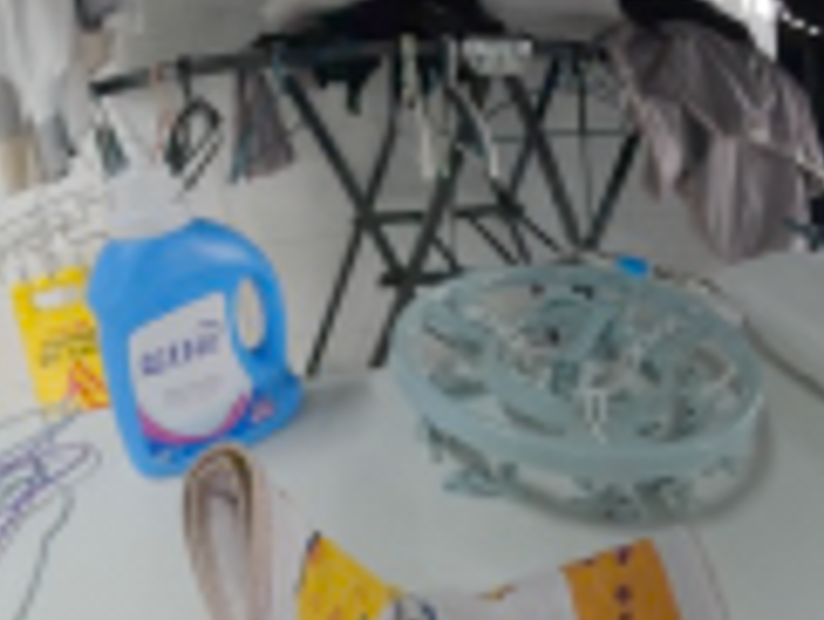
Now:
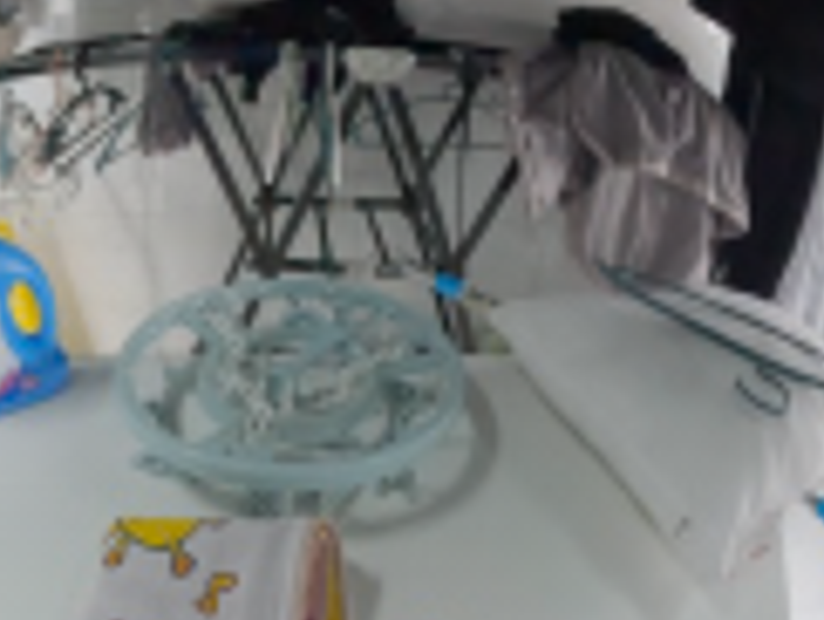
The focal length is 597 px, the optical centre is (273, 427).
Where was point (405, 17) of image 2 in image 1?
[490, 11]
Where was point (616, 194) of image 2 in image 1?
[726, 165]
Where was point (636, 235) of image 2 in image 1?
[745, 204]
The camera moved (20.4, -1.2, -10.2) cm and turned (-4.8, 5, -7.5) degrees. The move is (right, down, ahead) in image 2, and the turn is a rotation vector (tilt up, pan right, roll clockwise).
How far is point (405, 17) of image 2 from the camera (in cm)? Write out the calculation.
In image 1: (490, 11)
Lens distortion: too large to triangulate
Depth ≈ 100.8 cm
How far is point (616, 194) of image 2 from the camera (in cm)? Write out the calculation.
In image 1: (726, 165)
Lens distortion: too large to triangulate
Depth ≈ 92.1 cm
